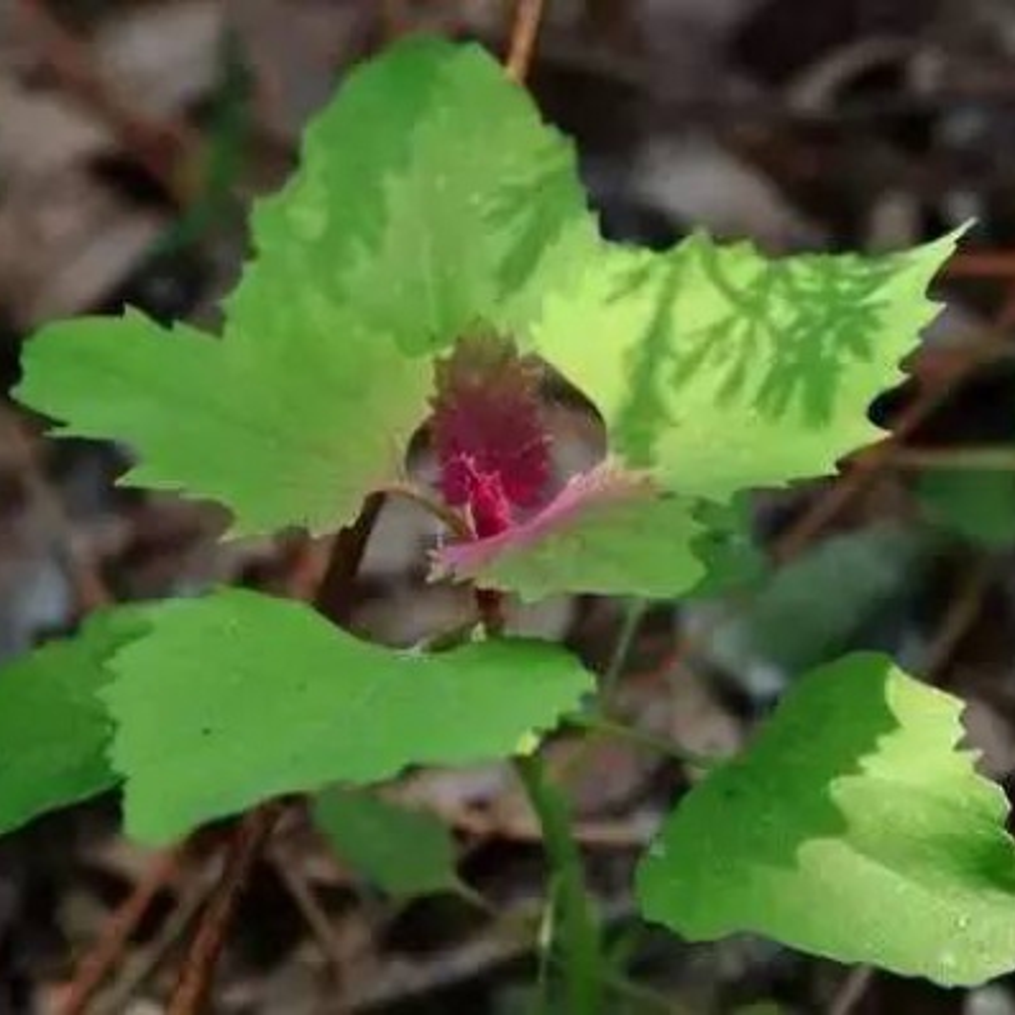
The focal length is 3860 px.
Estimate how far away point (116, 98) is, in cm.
62.5
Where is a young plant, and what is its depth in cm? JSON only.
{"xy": [464, 356], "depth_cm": 39.8}
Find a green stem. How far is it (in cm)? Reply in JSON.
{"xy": [640, 740], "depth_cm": 40.7}
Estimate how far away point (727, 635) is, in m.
0.527
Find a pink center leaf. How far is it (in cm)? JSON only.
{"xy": [489, 433], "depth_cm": 39.7}
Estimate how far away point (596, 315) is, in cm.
39.9
